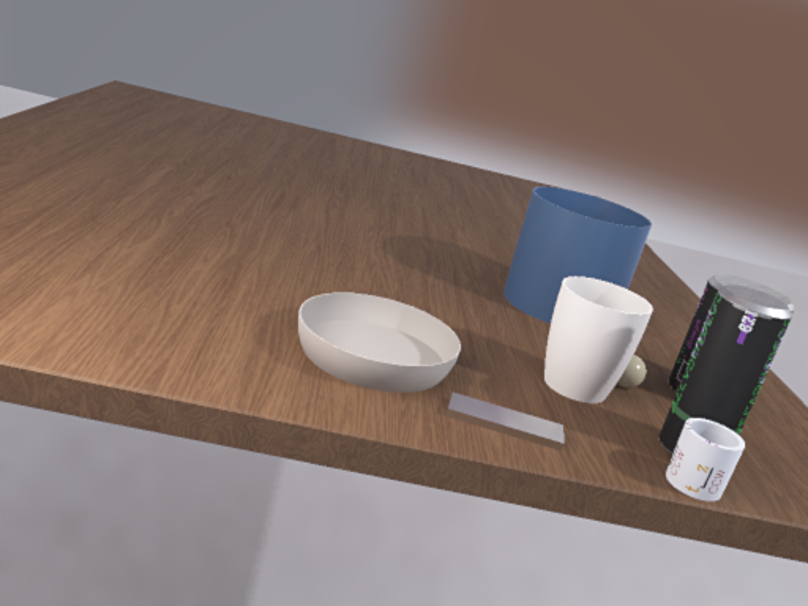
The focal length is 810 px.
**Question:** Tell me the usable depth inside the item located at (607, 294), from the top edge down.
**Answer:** 3.3 in

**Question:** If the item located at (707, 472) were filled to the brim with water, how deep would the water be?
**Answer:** 1.5 in

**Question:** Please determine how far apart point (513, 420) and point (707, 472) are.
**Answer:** 5.4 in

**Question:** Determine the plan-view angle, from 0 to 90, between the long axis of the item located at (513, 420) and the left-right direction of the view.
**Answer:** 10°

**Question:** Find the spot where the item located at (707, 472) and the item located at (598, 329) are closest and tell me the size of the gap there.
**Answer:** 3.3 in

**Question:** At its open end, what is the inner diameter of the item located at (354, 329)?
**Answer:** 5.1 in

